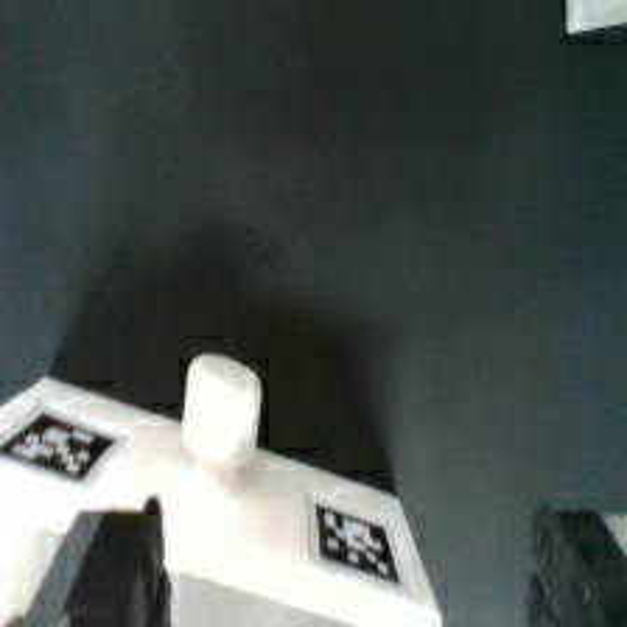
[INFO] width of the round white knob in scene: 0.018 metres
[INFO] depth of the round white knob: 0.109 metres
